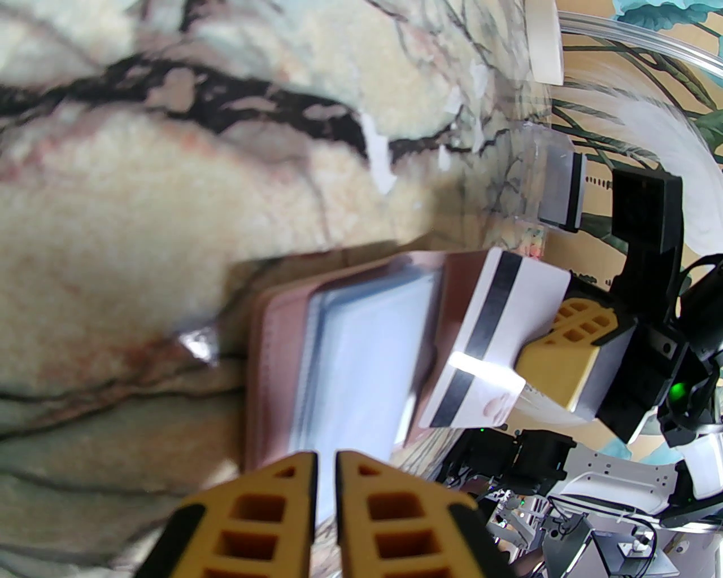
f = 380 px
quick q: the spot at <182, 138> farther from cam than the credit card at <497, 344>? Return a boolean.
false
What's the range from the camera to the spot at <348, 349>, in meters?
0.104
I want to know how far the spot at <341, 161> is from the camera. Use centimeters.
9.9
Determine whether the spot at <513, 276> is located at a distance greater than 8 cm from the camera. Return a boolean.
true
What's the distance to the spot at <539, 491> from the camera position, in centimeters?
36.5
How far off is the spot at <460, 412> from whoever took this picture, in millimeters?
161
